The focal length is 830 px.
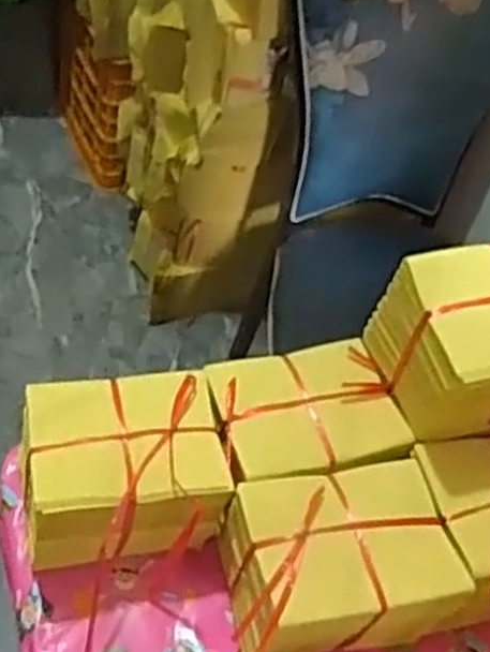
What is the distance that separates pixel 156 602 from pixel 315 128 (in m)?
0.872

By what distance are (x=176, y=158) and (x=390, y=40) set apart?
466 millimetres

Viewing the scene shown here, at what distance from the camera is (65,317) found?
1.785m

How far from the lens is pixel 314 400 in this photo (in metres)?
0.750

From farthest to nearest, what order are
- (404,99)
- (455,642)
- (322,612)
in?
(404,99), (455,642), (322,612)

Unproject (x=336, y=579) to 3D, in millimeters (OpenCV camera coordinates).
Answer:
(67, 192, 645)

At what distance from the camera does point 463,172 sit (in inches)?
60.26

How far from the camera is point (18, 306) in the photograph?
1.797 meters

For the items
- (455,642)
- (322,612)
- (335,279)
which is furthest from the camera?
(335,279)

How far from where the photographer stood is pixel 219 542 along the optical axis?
0.744 metres

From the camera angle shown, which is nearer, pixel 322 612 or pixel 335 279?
pixel 322 612

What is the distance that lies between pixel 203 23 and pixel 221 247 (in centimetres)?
45.8

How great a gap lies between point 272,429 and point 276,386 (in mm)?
47

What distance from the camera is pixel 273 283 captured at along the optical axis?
4.864ft

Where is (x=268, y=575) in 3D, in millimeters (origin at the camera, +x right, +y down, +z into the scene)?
(16, 190, 641)

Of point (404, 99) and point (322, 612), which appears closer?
point (322, 612)

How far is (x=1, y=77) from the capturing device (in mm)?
2579

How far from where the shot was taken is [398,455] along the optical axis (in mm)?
737

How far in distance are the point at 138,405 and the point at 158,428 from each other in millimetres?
27

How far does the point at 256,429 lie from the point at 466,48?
851 mm

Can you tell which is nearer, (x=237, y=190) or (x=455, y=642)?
(x=455, y=642)

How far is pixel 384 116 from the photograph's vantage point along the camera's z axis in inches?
54.34

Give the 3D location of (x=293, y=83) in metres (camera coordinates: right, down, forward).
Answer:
(0.076, -0.406, 1.397)
